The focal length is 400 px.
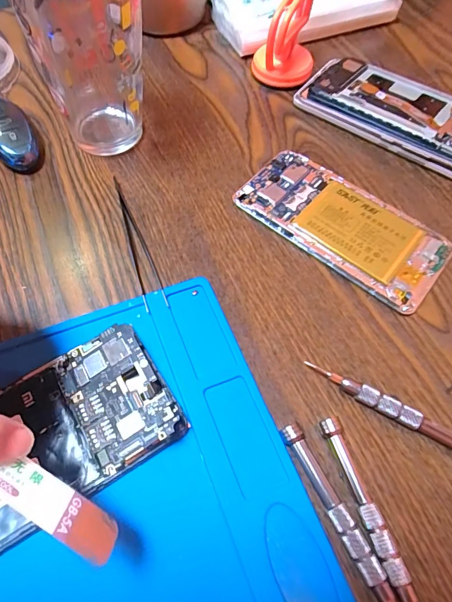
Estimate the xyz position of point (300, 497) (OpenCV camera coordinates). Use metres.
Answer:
(0.036, 0.098, 0.208)

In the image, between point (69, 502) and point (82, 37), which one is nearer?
point (69, 502)

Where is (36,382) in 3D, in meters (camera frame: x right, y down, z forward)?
(-0.107, 0.046, 0.217)

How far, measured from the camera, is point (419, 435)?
0.229m

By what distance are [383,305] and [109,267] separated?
17.9cm

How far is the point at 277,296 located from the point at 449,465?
127 millimetres

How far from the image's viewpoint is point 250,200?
28.8 centimetres

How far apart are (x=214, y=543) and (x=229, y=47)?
16.32 inches

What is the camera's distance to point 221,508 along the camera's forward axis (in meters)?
0.204

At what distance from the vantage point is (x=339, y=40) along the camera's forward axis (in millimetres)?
403

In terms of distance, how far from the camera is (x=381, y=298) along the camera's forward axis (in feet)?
0.863

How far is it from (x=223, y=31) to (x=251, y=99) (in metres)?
0.098

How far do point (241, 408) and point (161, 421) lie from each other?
4.7 centimetres

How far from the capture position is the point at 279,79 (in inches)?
13.59

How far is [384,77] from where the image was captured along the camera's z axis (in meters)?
0.354

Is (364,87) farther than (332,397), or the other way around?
(364,87)

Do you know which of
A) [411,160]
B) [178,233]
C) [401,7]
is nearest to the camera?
[178,233]

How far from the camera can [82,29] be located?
0.900 ft

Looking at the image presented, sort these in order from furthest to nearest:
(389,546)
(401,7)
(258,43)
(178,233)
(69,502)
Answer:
(401,7) → (258,43) → (178,233) → (389,546) → (69,502)

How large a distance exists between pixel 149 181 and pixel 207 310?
11.8cm

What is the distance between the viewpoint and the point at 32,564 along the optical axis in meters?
0.185

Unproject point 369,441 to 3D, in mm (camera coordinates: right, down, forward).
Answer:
(76, 75, 226)

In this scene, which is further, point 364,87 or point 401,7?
point 401,7
